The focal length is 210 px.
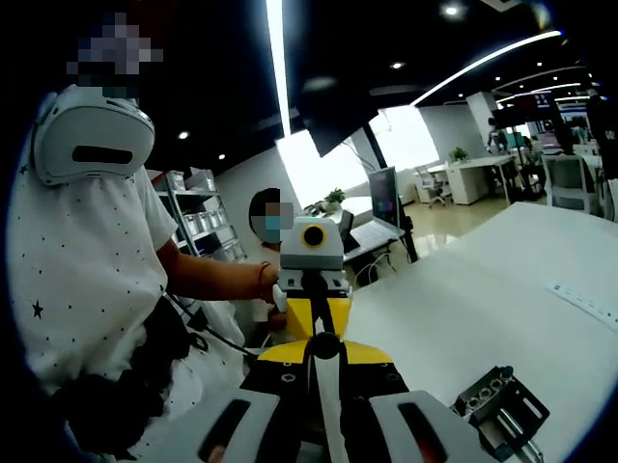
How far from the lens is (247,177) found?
4088 millimetres

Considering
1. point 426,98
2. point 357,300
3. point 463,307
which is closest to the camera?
point 463,307

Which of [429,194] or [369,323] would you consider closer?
[369,323]

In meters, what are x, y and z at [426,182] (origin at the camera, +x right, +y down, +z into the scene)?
(2.289, -1.345, 3.814)

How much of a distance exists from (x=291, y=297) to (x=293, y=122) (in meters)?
4.49

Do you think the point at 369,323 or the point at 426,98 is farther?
the point at 426,98

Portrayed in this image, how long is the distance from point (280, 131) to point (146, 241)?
4.44 meters

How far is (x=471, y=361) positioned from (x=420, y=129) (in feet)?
17.99

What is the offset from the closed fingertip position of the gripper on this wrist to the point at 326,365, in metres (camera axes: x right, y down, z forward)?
(0.014, 0.211, 0.287)

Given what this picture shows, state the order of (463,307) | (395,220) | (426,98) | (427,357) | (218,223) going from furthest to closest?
1. (426,98)
2. (218,223)
3. (395,220)
4. (463,307)
5. (427,357)

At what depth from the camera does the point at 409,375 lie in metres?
0.30

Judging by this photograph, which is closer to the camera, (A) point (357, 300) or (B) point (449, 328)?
(B) point (449, 328)

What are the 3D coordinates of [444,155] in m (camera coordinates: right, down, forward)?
(3.262, -2.341, 4.238)

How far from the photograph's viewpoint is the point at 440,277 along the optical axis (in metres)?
0.54

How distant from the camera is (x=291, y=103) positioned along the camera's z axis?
9.551 feet

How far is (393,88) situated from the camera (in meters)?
3.06

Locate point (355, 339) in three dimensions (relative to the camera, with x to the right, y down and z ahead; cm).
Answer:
(9.0, 23.0, 46.2)

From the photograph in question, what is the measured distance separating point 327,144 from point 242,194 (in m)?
3.69

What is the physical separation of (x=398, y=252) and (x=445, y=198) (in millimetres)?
2394

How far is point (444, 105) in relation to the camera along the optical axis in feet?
12.94

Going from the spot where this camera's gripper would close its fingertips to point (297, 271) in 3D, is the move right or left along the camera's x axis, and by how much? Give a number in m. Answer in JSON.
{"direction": "left", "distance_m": 0.029}

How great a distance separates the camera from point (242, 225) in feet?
13.91

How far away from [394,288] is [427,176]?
410.8 cm

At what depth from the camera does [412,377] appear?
0.29 m

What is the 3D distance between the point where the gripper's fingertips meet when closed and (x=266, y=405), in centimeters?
8.2

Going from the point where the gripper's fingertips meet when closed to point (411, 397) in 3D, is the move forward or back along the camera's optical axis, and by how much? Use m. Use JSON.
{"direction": "back", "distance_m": 0.078}

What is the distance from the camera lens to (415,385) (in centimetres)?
27.2
